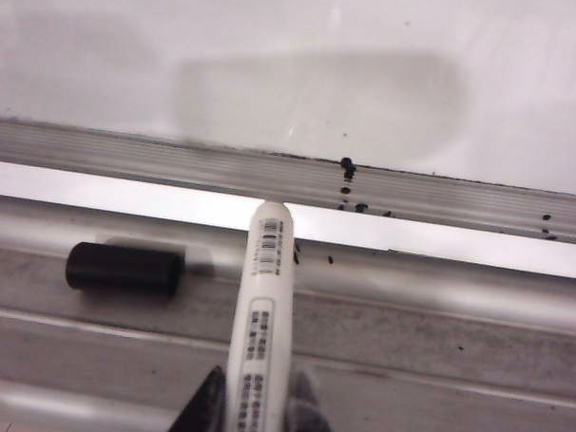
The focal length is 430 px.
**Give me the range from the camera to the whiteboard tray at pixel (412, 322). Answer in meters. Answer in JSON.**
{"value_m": 0.138}

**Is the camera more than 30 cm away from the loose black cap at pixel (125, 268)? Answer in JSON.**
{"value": false}

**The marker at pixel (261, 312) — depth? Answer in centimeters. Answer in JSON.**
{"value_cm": 10.7}

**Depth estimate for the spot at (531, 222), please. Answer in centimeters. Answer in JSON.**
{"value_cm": 13.4}

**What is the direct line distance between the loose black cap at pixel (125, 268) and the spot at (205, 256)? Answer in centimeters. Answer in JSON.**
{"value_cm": 2.5}

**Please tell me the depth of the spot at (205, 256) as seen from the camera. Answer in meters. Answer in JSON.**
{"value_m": 0.147}

